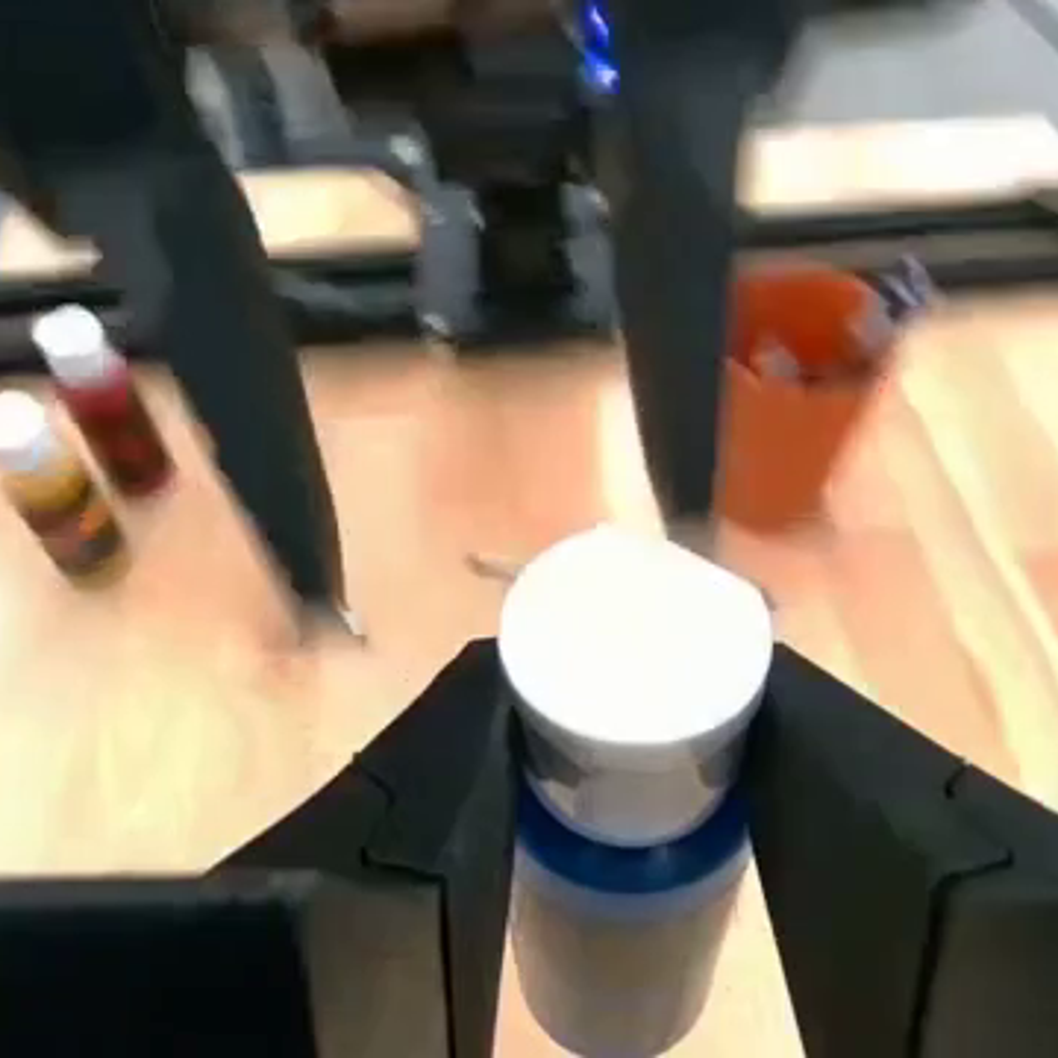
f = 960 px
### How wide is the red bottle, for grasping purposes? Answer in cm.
3.2 cm, roughly.

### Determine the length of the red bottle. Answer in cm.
around 10.1 cm

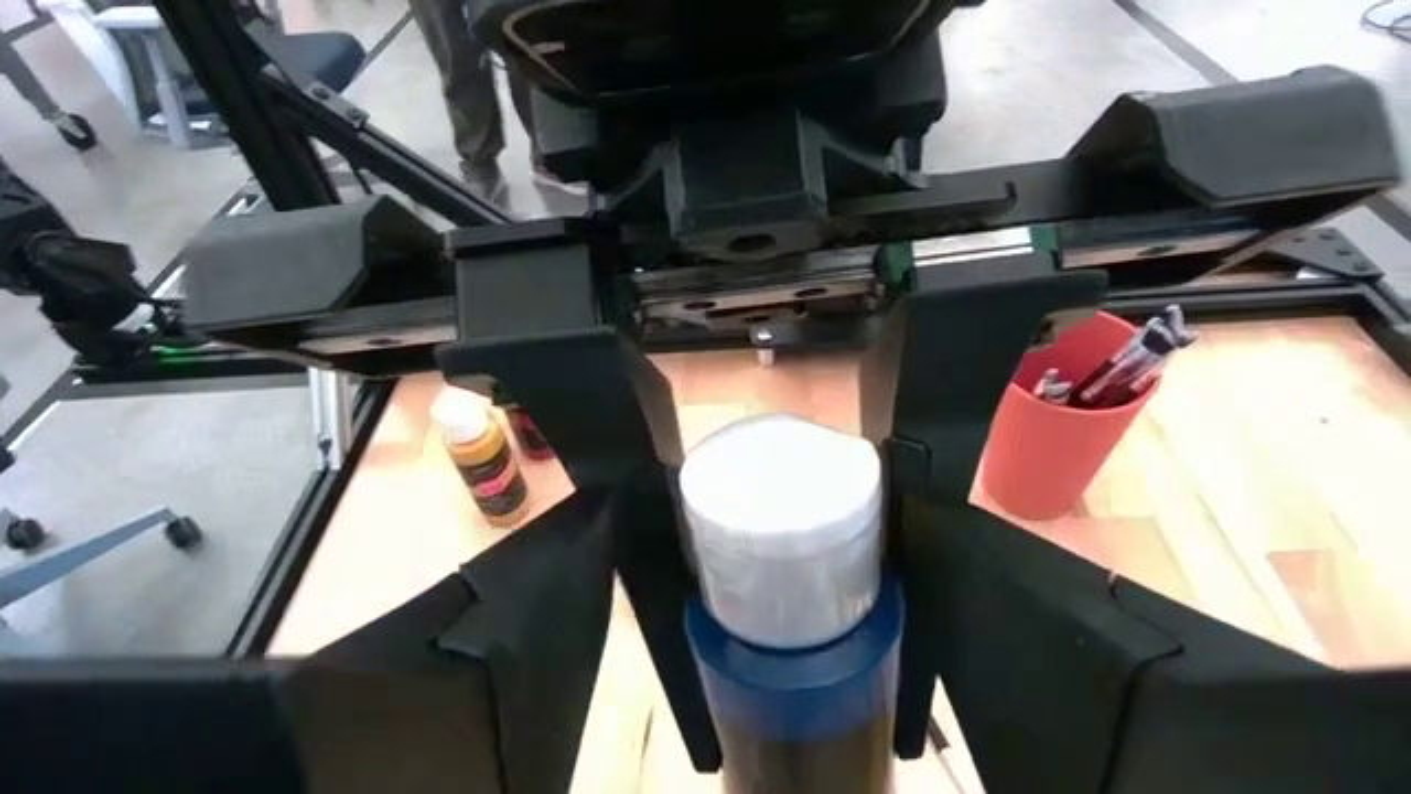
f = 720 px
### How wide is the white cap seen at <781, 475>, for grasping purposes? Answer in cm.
2.4 cm, roughly.

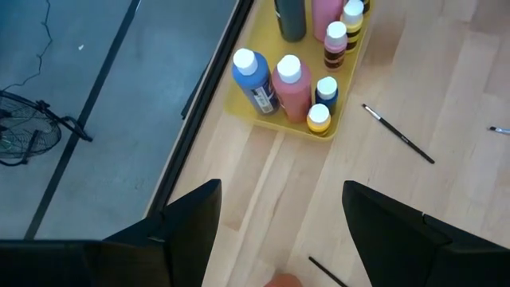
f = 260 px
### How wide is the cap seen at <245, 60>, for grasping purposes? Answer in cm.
2.6 cm, roughly.

